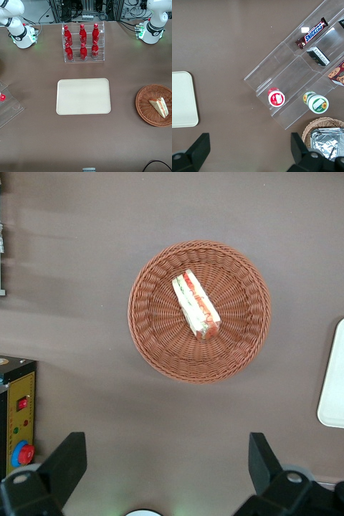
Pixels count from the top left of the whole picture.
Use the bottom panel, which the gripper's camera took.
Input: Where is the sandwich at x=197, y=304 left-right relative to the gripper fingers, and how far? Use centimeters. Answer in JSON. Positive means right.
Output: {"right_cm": 2.6}
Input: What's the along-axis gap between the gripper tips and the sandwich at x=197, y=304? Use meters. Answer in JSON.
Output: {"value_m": 0.373}
